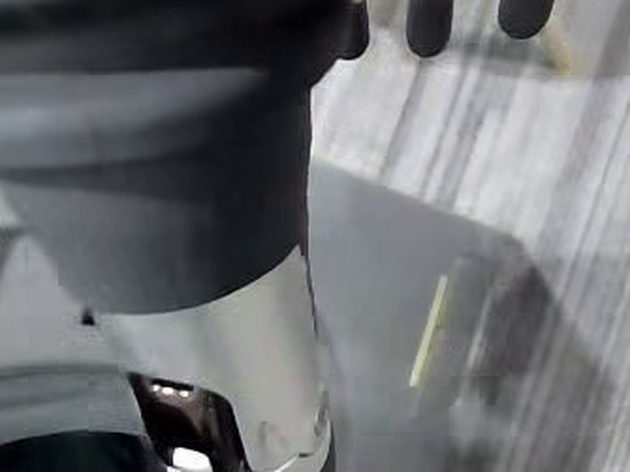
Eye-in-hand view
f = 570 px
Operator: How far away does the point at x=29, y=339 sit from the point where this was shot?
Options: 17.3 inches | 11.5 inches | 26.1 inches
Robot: 11.5 inches
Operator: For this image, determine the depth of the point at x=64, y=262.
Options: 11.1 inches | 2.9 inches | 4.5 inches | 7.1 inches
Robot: 2.9 inches
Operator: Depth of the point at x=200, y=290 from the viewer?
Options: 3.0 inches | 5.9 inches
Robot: 3.0 inches
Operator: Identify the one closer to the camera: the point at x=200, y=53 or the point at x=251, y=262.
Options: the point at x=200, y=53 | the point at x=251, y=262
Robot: the point at x=200, y=53
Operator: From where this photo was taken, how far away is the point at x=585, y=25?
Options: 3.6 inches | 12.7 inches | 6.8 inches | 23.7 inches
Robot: 23.7 inches
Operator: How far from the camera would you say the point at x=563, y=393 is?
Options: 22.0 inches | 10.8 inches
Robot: 22.0 inches
